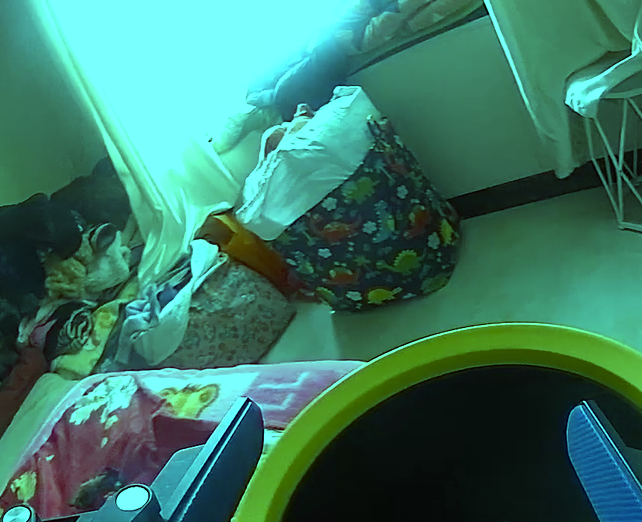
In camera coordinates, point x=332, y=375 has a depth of 44 centimetres.
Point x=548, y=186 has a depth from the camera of 134 centimetres.
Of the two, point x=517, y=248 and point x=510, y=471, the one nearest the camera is point x=510, y=471.
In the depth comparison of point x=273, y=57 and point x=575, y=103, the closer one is point x=575, y=103.
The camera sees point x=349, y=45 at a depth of 140 centimetres.
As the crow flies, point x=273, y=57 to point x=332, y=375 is 150 centimetres.
